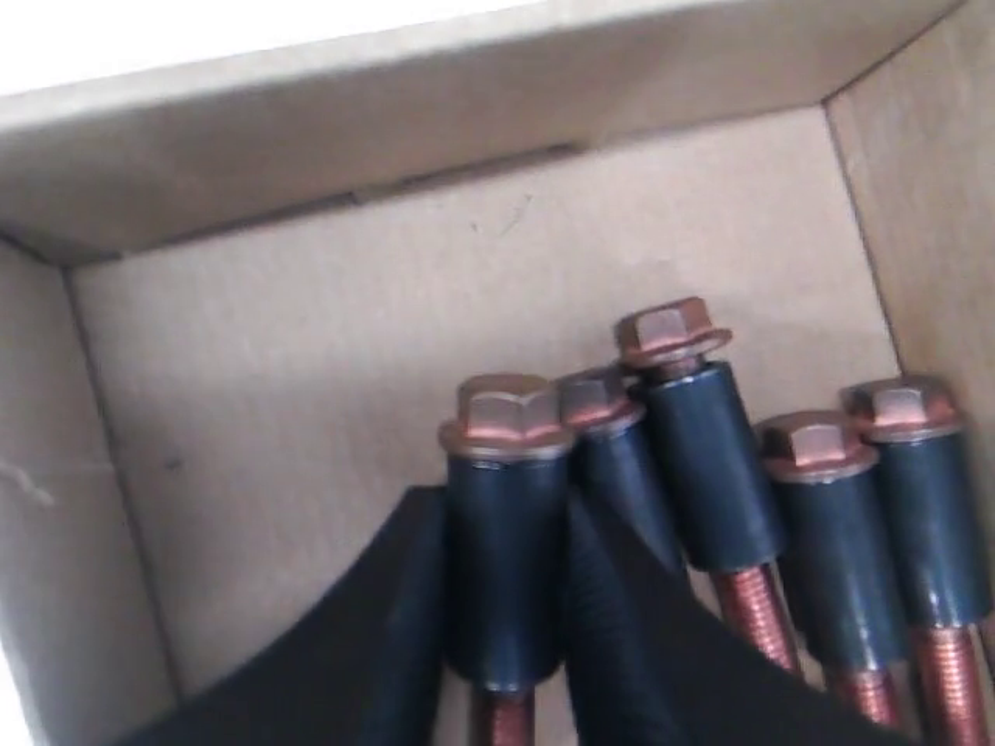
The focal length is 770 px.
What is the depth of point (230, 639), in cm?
12.7
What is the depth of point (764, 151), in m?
0.163
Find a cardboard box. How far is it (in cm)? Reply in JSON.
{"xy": [265, 255], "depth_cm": 13.8}
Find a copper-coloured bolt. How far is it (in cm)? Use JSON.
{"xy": [664, 341], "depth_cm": 12.7}
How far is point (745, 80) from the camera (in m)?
0.142
